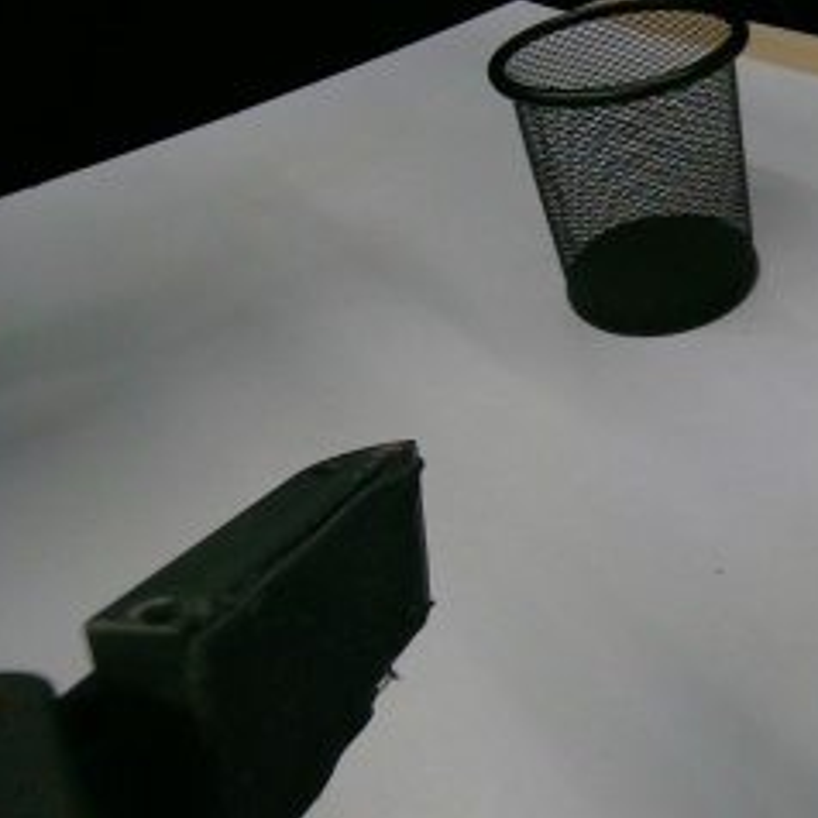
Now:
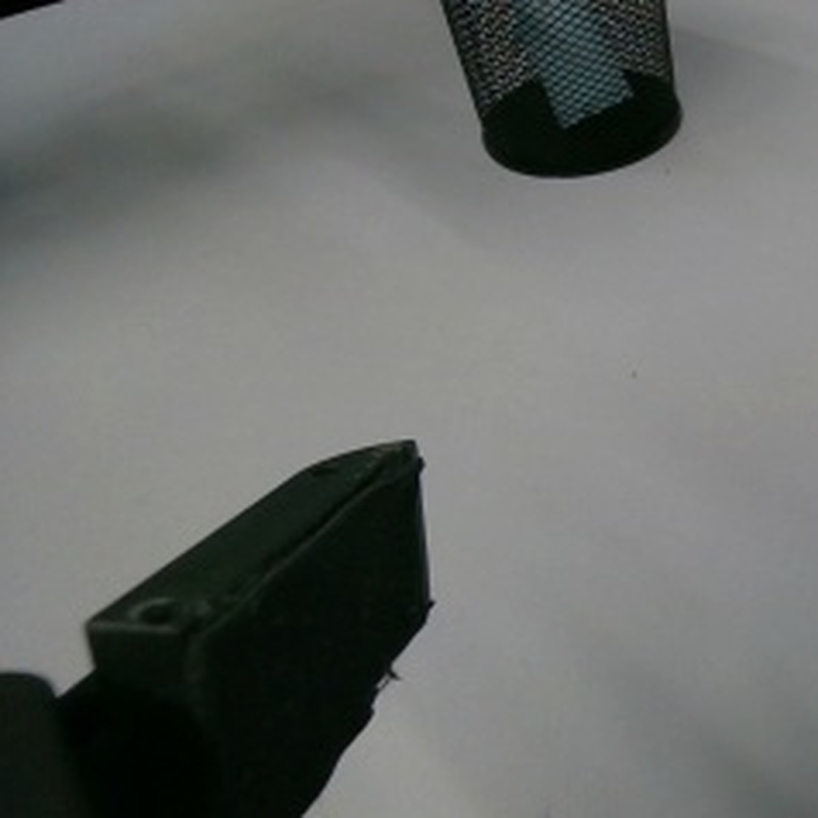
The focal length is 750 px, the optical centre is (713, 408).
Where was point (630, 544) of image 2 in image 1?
[710, 769]
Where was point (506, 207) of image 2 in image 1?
[589, 364]
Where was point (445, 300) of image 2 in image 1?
[528, 467]
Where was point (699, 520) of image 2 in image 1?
[779, 745]
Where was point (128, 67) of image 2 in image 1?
[242, 191]
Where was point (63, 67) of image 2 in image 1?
[186, 190]
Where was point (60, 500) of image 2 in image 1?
hidden
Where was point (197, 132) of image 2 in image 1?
[300, 264]
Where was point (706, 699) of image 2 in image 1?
out of view
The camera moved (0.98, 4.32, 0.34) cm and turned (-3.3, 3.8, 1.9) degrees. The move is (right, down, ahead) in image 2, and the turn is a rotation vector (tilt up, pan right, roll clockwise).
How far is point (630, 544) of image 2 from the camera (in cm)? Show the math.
In image 1: (710, 769)
Lens distortion: small
With the camera's turn undone = (710, 769) rotated by (3.3, -3.8, -1.9) degrees = (672, 719)
Parallax in y = 719 − 544 = 175 px
Pixels from centre = 719 − 408 = 311 px
Depth = (focal length × move down − pixels from centre × move ahead) ÷ parallax = (750 × 4.32 − 311 × 0.34) ÷ 175 = (3240 − 105.74) ÷ 175 = 3134.26 ÷ 175 = 17.9 cm
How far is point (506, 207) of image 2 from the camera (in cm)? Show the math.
In image 1: (589, 364)
Lens distortion: small
With the camera's turn undone = (589, 364) rotated by (3.3, -3.8, -1.9) degrees = (534, 325)
Parallax in y = 325 − 207 = 118 px
Pixels from centre = 325 − 408 = -83 px
Depth = (focal length × move down − pixels from centre × move ahead) ÷ parallax = (750 × 4.32 − (-83) × 0.34) ÷ 118 = (3240 − (-28.22)) ÷ 118 = 3268.22 ÷ 118 = 27.7 cm
